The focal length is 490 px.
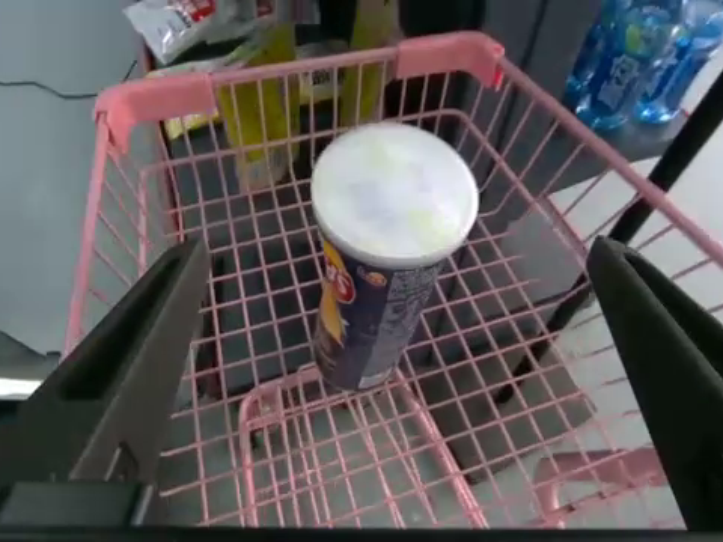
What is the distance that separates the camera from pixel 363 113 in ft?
1.581

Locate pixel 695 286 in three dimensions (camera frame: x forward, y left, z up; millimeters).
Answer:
(1257, -849, -40)

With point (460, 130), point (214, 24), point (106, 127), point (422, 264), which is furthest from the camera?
point (214, 24)

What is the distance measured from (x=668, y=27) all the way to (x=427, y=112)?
0.331 meters

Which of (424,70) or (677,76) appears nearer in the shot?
(424,70)

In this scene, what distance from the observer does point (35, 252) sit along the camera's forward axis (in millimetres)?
1058

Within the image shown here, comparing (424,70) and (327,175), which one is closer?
(327,175)

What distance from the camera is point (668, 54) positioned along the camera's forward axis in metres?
0.586

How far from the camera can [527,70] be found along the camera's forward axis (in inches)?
18.40

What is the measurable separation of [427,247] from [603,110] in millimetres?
552

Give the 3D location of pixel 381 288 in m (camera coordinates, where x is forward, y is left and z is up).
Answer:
(0.226, -0.009, -0.008)

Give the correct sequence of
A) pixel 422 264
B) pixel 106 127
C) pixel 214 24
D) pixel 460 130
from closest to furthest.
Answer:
pixel 422 264, pixel 106 127, pixel 460 130, pixel 214 24

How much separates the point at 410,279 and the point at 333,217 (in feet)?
0.143

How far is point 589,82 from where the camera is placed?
0.624 metres

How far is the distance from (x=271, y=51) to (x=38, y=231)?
0.896 m

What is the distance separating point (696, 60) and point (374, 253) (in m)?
0.629

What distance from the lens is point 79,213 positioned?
1118 millimetres

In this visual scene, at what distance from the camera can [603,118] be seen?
64.2 centimetres

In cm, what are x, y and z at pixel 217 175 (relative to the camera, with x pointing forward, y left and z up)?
(62.2, 18.2, 12.1)

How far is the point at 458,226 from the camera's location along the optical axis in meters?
0.215

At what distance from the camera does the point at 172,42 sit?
0.691 meters

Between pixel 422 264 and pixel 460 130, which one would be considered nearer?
pixel 422 264
